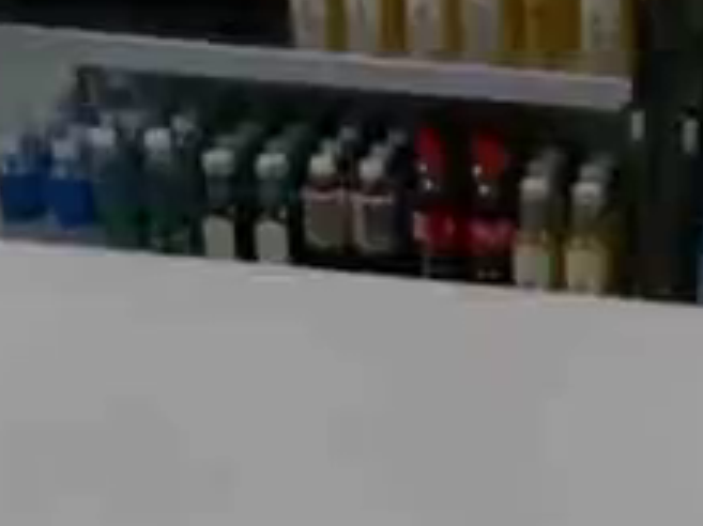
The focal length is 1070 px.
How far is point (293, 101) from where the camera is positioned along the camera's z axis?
5.548ft

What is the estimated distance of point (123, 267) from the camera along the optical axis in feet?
2.272

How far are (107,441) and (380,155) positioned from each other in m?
1.022

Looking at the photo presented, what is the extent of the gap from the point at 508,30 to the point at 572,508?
38.83 inches

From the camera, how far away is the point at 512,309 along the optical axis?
61.8 centimetres

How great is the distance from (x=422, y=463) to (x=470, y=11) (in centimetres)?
95.9

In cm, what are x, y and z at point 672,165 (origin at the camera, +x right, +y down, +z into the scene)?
(37.7, -12.0, 123.8)

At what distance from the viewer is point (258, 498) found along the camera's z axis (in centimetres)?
47.1

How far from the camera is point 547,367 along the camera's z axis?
556 mm

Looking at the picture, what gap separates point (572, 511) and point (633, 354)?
145 mm

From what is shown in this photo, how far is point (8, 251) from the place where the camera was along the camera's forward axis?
0.723m

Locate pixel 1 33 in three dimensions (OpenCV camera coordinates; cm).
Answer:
(-41.9, -27.8, 153.5)

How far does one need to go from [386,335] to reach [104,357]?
0.468 ft

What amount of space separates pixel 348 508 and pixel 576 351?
174mm

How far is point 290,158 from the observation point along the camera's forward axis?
153.5 centimetres

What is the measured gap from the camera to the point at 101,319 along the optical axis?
24.97 inches

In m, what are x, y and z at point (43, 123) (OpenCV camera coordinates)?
(-0.416, -0.188, 1.700)

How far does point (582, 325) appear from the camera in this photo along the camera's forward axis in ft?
1.954
